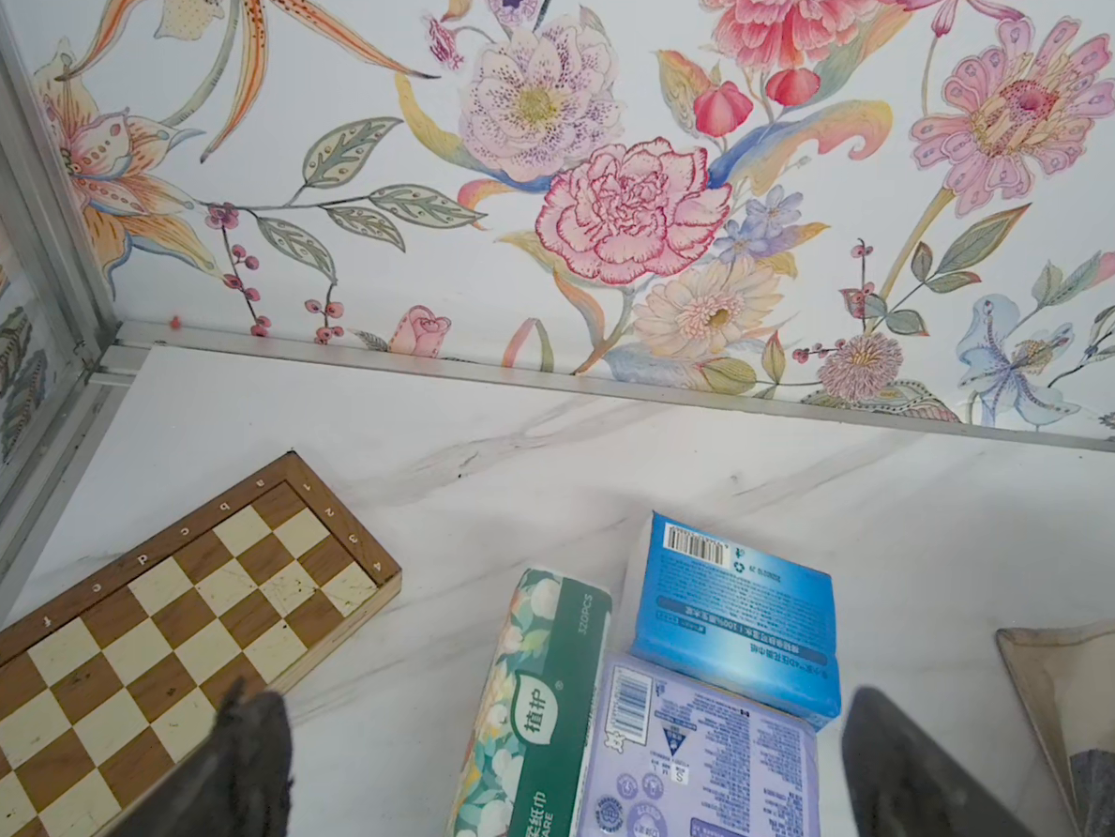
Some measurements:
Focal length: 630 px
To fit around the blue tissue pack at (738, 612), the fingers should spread 3.6 inches.
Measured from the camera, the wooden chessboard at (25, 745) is 12.2 inches away.
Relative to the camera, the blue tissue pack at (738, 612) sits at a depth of 15.8 inches.
